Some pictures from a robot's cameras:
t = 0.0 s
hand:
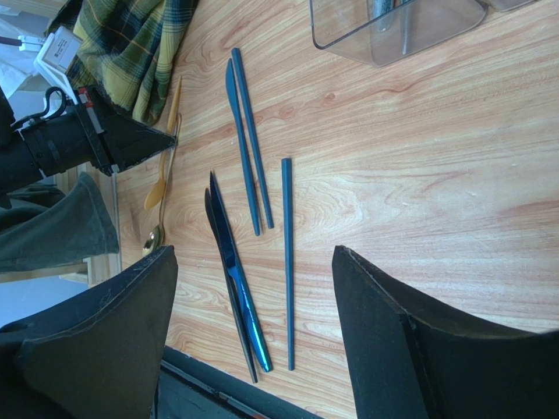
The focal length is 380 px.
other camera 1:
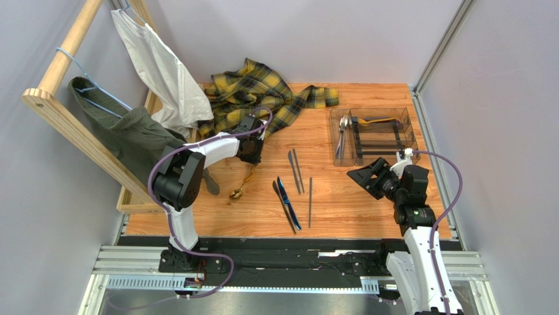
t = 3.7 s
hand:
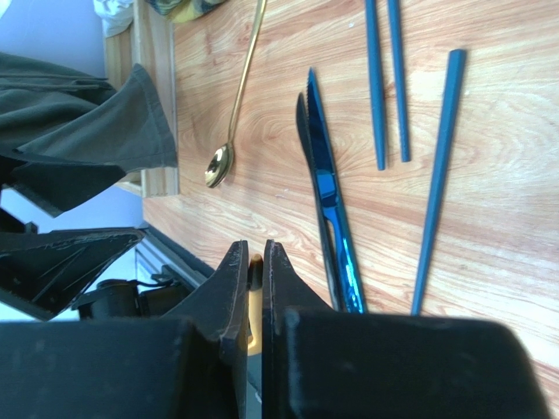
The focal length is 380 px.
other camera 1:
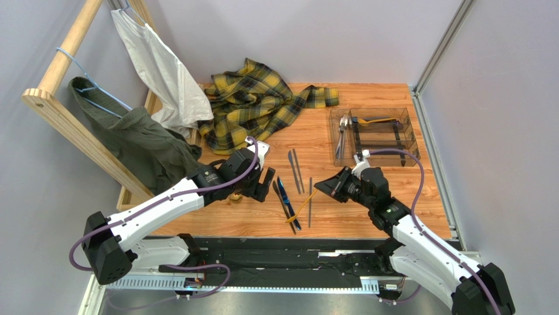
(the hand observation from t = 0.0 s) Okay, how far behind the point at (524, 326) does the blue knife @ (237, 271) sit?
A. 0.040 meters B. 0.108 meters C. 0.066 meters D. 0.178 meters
D. 0.178 meters

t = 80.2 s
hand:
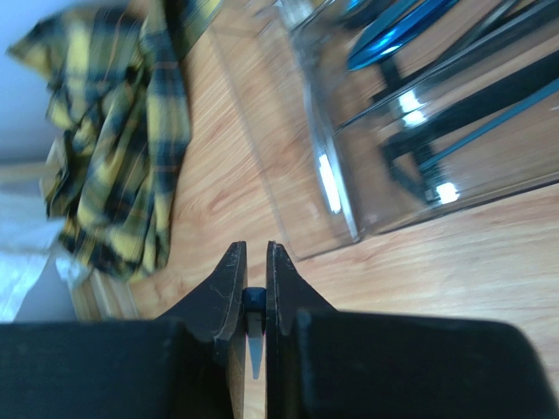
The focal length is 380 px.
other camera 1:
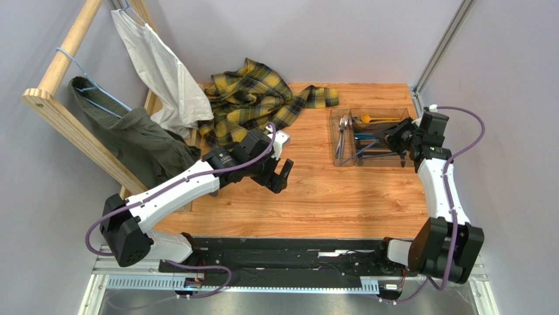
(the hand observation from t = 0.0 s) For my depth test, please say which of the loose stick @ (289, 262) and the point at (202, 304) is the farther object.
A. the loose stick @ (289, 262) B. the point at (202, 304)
B. the point at (202, 304)

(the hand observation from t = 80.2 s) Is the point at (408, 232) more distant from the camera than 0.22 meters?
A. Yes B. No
A. Yes

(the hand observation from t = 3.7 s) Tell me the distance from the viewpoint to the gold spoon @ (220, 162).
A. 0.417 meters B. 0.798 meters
A. 0.417 meters

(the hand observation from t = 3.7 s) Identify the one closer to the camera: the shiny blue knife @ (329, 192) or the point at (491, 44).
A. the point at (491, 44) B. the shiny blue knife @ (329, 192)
A. the point at (491, 44)

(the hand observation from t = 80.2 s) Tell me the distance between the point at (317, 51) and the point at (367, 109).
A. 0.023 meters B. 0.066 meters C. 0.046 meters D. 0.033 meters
B. 0.066 meters

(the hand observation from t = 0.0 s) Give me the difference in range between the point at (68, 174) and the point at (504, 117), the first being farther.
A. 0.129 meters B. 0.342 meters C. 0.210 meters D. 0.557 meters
D. 0.557 meters

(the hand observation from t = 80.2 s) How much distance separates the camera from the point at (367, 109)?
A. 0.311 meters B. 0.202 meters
A. 0.311 meters

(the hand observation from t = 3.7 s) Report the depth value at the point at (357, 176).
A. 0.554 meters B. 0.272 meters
B. 0.272 meters

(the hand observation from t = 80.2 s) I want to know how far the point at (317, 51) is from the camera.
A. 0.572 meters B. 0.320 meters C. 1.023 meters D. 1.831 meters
B. 0.320 meters

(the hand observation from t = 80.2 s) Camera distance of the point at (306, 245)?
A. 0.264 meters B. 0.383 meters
B. 0.383 meters

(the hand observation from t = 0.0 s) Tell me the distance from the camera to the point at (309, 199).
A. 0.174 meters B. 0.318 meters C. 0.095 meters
B. 0.318 meters

